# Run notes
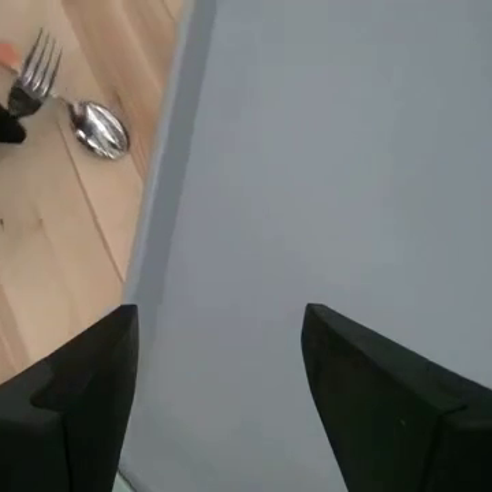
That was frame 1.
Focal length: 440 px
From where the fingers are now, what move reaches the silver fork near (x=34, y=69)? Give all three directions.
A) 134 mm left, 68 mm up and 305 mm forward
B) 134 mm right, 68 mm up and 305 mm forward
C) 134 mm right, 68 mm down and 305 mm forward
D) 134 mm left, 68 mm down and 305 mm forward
A

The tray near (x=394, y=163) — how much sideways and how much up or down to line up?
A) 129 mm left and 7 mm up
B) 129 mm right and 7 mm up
B

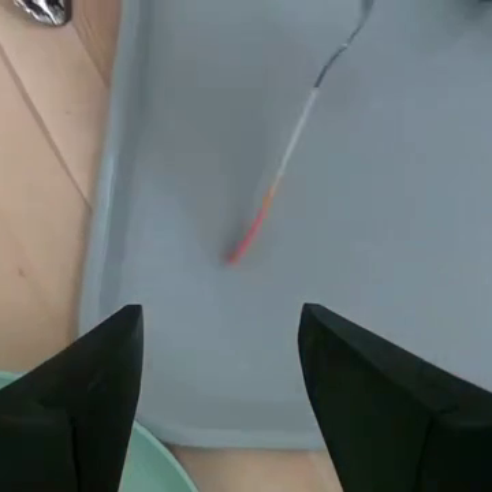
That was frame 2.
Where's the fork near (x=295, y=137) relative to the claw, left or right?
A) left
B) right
B

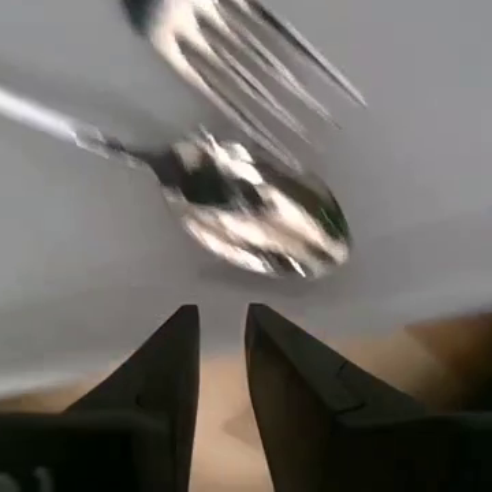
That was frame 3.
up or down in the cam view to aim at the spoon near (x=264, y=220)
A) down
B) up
B

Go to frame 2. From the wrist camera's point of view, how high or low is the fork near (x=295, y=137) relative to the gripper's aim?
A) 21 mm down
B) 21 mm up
B

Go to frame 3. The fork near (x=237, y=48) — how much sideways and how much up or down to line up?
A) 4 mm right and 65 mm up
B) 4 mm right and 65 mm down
A

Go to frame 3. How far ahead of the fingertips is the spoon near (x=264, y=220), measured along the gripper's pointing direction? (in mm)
26 mm

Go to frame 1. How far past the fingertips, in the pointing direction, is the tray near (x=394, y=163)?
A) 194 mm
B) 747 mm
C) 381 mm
A

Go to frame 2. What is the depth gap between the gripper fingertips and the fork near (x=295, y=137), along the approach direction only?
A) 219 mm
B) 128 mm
A

